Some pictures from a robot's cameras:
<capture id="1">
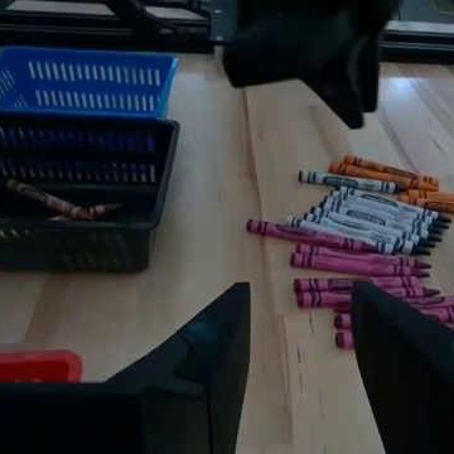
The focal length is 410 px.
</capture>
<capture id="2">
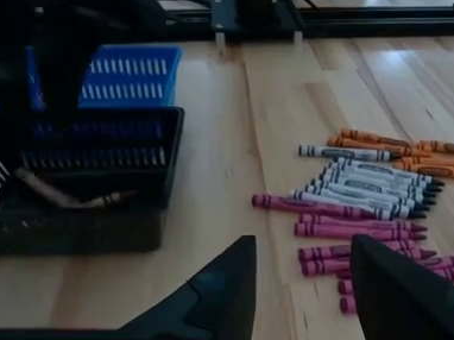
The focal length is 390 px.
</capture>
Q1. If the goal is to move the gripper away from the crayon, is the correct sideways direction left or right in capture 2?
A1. left

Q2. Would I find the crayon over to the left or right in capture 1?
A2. right

